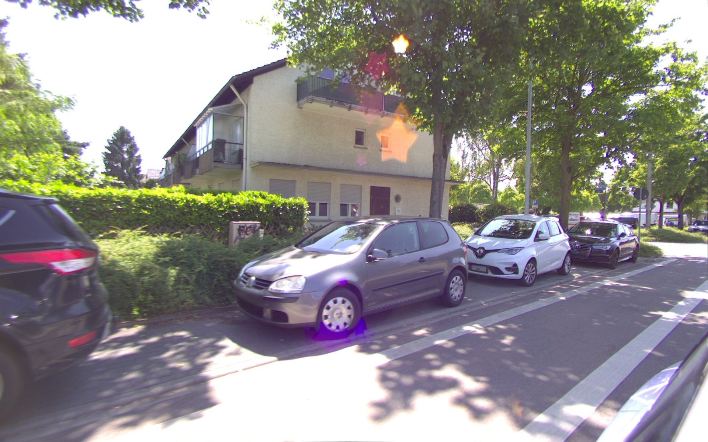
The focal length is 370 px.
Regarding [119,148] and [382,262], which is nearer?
[382,262]

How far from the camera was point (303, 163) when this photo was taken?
1669 cm

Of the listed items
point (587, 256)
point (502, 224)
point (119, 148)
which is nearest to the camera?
point (502, 224)

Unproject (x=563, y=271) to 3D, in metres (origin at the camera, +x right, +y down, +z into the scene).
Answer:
(5.84, 1.44, 9.96)

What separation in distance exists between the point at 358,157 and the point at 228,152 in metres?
6.65

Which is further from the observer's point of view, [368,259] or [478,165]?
[478,165]

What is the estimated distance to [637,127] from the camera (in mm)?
15107

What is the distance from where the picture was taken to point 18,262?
2.55m

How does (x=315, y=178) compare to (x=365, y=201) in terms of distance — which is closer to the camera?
(x=315, y=178)

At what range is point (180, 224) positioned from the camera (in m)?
9.52

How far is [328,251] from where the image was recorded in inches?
201

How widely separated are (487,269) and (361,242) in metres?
4.36

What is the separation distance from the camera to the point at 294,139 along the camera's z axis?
648 inches

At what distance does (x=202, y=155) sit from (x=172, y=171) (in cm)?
1300

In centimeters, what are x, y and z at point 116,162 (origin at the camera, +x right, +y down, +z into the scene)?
(-4853, -1091, 7629)

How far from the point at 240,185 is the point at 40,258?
46.3 feet

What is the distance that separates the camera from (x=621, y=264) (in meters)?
12.6

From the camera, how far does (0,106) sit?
766 cm

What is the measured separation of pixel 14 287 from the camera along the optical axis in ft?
8.32

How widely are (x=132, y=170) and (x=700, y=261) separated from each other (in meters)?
87.7

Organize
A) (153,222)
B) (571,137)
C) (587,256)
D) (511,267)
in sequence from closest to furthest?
(511,267) → (153,222) → (587,256) → (571,137)

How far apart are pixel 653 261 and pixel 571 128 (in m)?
6.18

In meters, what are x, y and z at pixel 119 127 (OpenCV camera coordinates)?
(-49.20, -18.50, 78.45)
